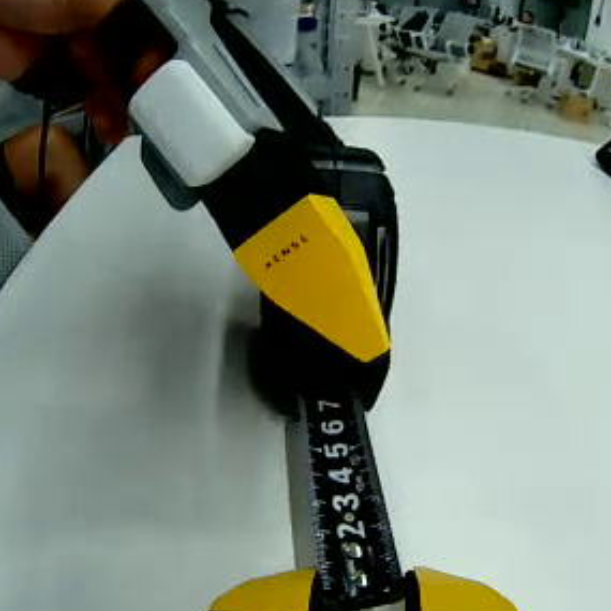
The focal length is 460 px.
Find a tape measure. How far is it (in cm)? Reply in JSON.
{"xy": [352, 539], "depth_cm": 12.1}
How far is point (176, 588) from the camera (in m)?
0.125
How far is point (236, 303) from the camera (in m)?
0.232
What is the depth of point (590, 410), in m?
0.192
